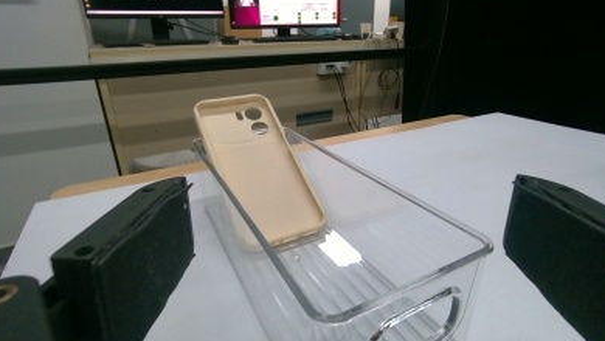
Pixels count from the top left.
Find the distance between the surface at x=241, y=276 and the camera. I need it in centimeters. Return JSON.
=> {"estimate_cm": 24.7}
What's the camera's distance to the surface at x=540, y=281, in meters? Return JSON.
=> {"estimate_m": 0.080}
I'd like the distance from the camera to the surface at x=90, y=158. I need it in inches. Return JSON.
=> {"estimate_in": 50.9}
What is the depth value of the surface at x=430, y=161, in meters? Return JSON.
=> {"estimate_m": 0.461}
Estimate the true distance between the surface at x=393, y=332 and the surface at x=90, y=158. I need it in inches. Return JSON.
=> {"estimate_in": 56.0}
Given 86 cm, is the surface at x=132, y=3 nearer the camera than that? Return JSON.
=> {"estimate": false}
